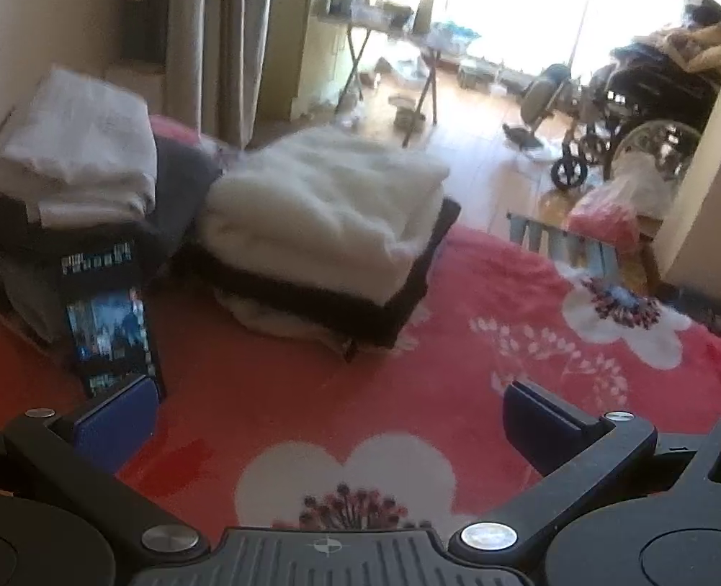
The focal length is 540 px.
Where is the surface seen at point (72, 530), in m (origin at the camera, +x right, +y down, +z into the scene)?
(-0.037, 0.032, 0.059)

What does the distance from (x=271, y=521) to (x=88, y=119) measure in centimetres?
41.2

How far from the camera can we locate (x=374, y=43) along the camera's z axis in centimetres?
262.6

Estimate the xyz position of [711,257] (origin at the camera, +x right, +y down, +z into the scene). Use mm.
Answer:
(1123, -93, 1456)

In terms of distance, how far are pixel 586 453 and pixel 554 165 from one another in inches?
88.29

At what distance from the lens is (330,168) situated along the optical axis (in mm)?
584

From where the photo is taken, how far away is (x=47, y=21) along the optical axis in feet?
3.932

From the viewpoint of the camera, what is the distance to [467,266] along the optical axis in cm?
70.7

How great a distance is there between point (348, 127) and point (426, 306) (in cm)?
175.1

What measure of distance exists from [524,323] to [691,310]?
1.215 m

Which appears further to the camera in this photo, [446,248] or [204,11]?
[204,11]

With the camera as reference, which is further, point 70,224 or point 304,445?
point 304,445

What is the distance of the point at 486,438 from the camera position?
1.665ft

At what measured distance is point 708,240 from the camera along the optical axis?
1442mm

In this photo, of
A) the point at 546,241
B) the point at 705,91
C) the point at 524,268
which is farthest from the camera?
the point at 705,91

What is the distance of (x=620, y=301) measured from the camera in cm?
70.6

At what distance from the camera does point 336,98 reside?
2.380m

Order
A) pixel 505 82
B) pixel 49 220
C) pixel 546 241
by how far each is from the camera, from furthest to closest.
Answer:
pixel 505 82
pixel 546 241
pixel 49 220

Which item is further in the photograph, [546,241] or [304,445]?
[546,241]

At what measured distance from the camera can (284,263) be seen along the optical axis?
0.515 metres

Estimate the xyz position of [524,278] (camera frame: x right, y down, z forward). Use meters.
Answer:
(0.223, -0.018, 0.710)

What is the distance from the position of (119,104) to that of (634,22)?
9.895ft

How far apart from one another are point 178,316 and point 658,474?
0.530m
